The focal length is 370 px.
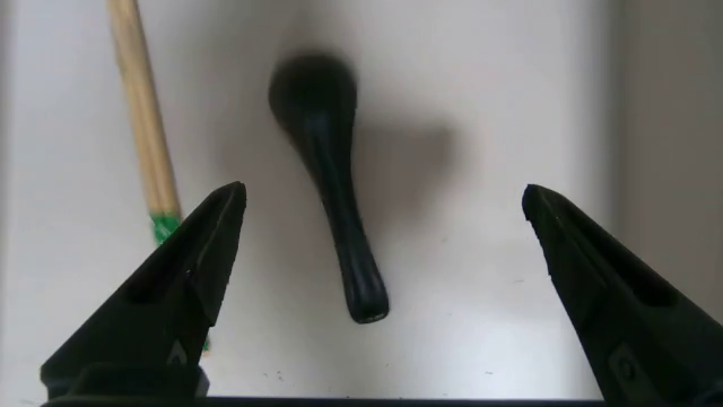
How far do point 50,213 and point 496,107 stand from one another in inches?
9.78

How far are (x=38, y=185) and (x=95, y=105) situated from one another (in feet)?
0.167

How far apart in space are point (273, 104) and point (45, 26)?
12.4 cm

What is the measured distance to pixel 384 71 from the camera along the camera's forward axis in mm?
207

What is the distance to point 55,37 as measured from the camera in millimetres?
194

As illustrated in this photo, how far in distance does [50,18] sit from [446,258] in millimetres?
245

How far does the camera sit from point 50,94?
194mm

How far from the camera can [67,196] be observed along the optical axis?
0.193 m

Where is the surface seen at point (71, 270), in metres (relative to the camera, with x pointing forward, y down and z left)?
(0.192, 0.036, 0.151)

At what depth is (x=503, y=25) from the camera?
205mm

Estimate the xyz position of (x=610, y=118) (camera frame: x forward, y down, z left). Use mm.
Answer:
(200, -46, -136)

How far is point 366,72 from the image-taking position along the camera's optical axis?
0.678 feet

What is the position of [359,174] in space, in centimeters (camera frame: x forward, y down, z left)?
(20.6, -1.5, 0.0)

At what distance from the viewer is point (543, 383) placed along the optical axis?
20.4 cm

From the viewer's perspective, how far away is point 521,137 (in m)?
0.212

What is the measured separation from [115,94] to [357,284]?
0.165m

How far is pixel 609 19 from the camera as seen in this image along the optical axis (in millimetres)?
197

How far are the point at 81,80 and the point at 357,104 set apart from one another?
0.486ft
